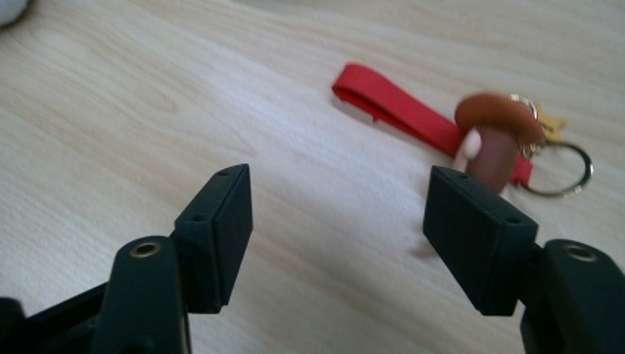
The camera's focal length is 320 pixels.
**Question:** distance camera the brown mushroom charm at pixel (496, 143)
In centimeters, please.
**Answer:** 13.5

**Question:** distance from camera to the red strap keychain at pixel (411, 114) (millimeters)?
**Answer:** 164

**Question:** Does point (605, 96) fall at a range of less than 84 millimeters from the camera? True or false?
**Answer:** false

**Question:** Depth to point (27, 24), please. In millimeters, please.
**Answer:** 185

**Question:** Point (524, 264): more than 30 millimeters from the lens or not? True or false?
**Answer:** true

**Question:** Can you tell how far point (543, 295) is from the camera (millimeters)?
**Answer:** 66

